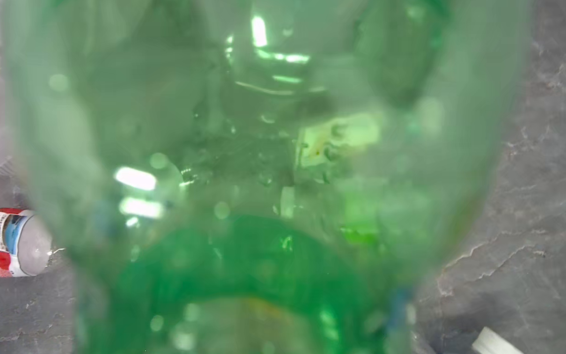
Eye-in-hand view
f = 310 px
How far from the camera would you say the point at (520, 316) is?
Answer:
35.0 cm
Depth to the point at (508, 105), please.
Answer:
36.4 cm
Any idea how far the point at (520, 316) is from the point at (33, 214)?
Answer:
54.4 cm
Give me the depth of the point at (8, 265).
Answer:
36.6 cm
I'd like the distance from the camera to the point at (483, 177).
Answer:
36.1 cm
What's the depth to the point at (36, 241)?
Answer:
36.1 cm
The point at (33, 214) is how far from the camera?
Answer:
36.9 cm
